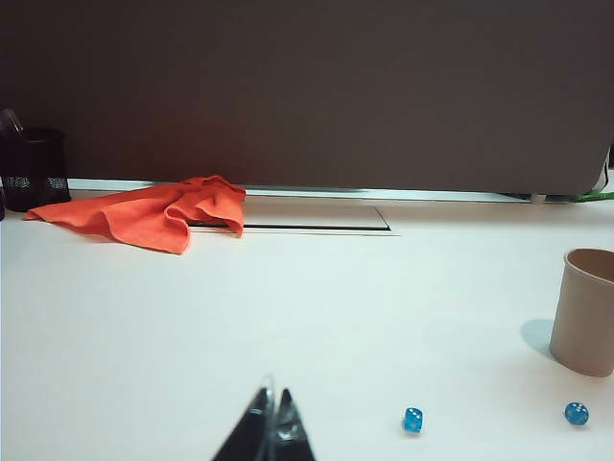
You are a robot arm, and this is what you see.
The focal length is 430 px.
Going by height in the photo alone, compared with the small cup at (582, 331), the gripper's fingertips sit lower.
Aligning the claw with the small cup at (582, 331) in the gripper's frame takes 9.1 in to the right and 6.8 in down.
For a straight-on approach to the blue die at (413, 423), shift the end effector 3.0 in to the right and 7.3 in down.
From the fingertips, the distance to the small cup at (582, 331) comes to 14.3 in.
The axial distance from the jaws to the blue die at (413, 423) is 5.5 in.
